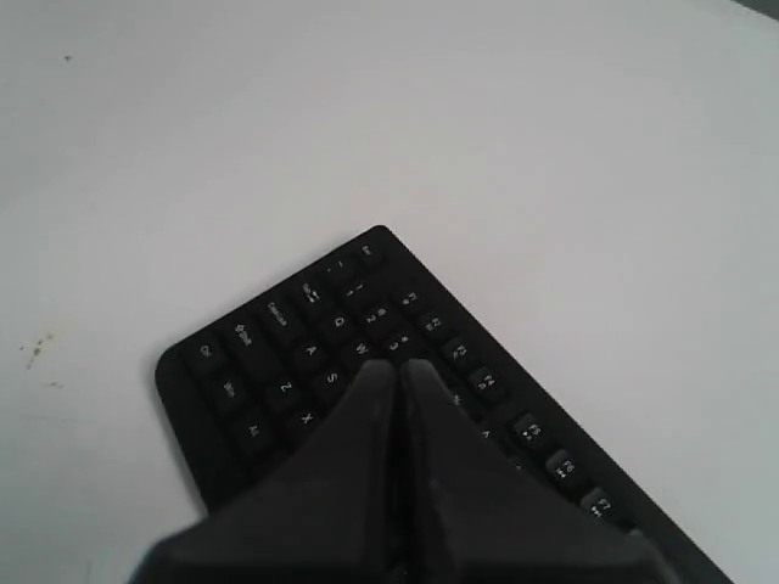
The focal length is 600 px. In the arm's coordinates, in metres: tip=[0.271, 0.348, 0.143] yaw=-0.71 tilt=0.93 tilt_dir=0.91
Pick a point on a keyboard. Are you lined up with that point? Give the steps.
Keyboard: pixel (250, 383)
Spot straight below the gripper: (409, 549)
Error right in the image ≈ -0.073 m
Error up in the image ≈ 0.068 m
Image right, in the arm's axes = (cos(yaw), sin(yaw)) = (cos(-0.71), sin(-0.71)) = (0.758, -0.652)
Image up, in the arm's axes = (-sin(yaw), cos(yaw)) = (0.652, 0.758)
Move = error right · image right + error up · image up = -0.073 · (0.758, -0.652) + 0.068 · (0.652, 0.758) = (-0.011, 0.099) m
Target = tip + move = (0.271, 0.348) + (-0.011, 0.099) = (0.260, 0.447) m
Distance to move = √((-0.011)² + 0.099²) = 0.100 m
Lined up (within 0.02 m)? 0.100 ≥ 0.02, so no
